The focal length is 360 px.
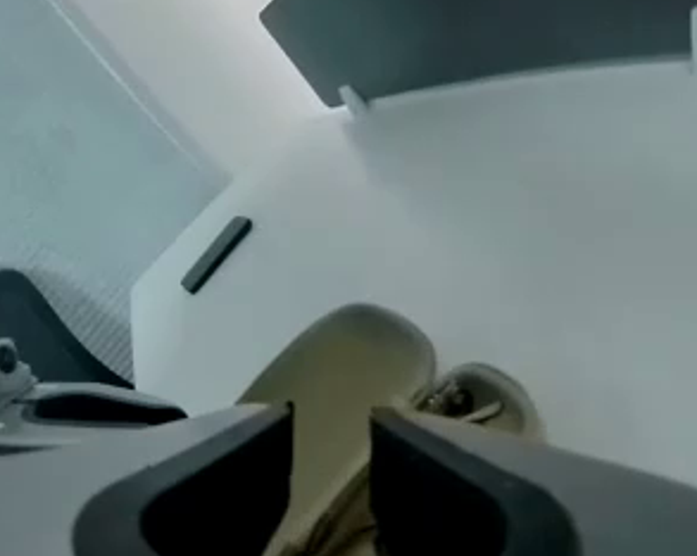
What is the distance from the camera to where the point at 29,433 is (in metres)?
0.134

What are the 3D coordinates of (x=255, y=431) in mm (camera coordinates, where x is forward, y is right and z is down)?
(87, -23, 39)

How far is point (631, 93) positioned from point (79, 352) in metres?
1.056

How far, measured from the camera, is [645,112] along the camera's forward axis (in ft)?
0.740

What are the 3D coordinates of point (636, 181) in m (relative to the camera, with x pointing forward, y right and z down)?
(0.205, 0.198, -0.060)

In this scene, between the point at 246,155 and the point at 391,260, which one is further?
the point at 246,155

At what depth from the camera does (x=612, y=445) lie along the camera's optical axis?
0.142m

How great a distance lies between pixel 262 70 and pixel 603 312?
2.936 ft

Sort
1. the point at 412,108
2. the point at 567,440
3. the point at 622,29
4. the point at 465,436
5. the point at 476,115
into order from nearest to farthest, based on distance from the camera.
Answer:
the point at 465,436 → the point at 567,440 → the point at 622,29 → the point at 476,115 → the point at 412,108

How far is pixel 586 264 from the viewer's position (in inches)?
7.94

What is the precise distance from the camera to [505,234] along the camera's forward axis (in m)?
0.254

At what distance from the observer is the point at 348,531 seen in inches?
6.71

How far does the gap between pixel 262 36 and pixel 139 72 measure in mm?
319

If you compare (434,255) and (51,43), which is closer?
(434,255)

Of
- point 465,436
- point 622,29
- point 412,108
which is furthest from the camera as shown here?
point 412,108

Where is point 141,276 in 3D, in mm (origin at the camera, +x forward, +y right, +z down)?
(798, -500, 8)

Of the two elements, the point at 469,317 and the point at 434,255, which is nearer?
the point at 469,317

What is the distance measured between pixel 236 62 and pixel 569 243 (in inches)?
33.58

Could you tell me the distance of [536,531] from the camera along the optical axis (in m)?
0.049

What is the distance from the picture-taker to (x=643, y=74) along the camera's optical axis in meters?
0.244

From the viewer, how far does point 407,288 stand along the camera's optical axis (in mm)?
281

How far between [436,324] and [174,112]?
31.43 inches

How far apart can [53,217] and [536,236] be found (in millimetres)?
914
